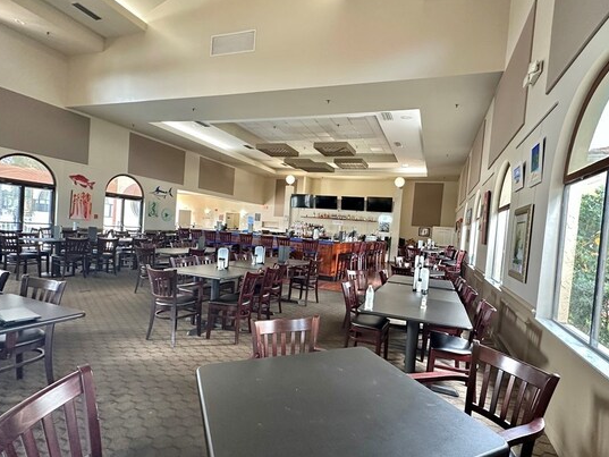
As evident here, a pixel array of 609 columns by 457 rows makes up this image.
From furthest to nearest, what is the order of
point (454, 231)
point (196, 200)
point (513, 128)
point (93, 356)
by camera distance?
point (196, 200) → point (454, 231) → point (513, 128) → point (93, 356)

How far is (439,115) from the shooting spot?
7364 millimetres

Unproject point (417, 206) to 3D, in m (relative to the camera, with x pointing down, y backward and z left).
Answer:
(-1.08, -16.57, -5.84)

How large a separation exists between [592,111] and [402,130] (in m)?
7.61

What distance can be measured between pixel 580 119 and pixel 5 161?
1123 cm

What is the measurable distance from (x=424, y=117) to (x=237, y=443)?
790 cm

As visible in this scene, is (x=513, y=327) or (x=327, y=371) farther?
(x=513, y=327)

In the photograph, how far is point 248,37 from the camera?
23.6 feet

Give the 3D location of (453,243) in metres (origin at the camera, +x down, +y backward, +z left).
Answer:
(0.70, -14.83, -6.91)

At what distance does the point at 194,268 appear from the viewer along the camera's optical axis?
15.4 feet

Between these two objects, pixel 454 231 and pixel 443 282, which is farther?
pixel 454 231

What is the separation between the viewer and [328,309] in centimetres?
597

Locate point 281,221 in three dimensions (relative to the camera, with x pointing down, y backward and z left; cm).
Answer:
(-35, -1881, 121)

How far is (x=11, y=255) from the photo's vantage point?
7535mm

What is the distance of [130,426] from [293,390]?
168cm

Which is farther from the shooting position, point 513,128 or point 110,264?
point 110,264

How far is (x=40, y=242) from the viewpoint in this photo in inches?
288

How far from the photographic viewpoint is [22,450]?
2104 millimetres

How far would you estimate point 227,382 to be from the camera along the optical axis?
142cm

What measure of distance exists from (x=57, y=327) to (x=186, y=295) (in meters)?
1.69

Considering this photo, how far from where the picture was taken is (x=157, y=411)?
2.57 meters

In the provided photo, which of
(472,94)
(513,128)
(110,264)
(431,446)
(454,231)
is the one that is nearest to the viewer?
(431,446)

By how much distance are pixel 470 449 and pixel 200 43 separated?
28.5 ft
